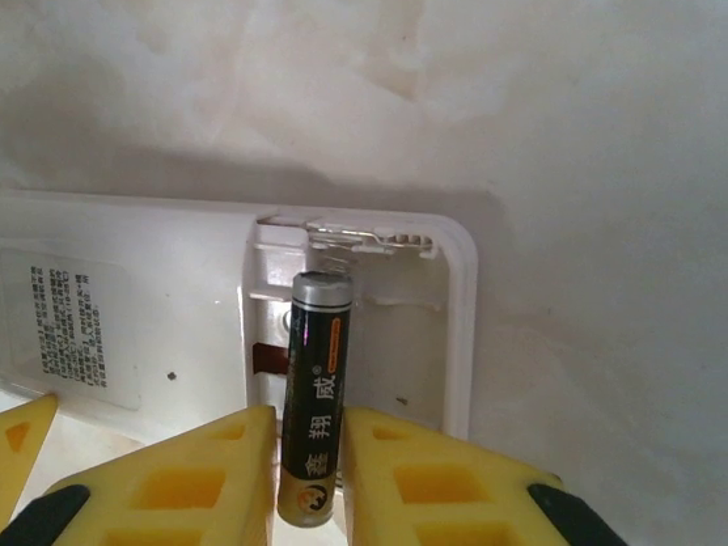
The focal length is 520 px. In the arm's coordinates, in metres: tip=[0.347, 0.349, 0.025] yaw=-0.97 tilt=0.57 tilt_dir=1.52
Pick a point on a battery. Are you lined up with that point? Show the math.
Battery: pixel (322, 296)
Where the gripper would land: (312, 431)
Offset right in the picture ≈ 0.005 m
Offset up in the picture ≈ 0.027 m
Picture right, in the arm's axes = (cos(yaw), sin(yaw)) = (cos(-0.97), sin(-0.97)) = (0.565, -0.825)
Picture up, in the arm's axes = (-sin(yaw), cos(yaw)) = (0.825, 0.565)
Move = offset right * picture right + offset up * picture up = 0.005 * (0.565, -0.825) + 0.027 * (0.825, 0.565) = (0.025, 0.011) m
New position = tip + move = (0.347, 0.349) + (0.025, 0.011) = (0.372, 0.360) m
Length of the move = sqrt(0.025^2 + 0.011^2) = 0.027 m
Lined up (within 0.02 m)? 0.027 >= 0.02, so no
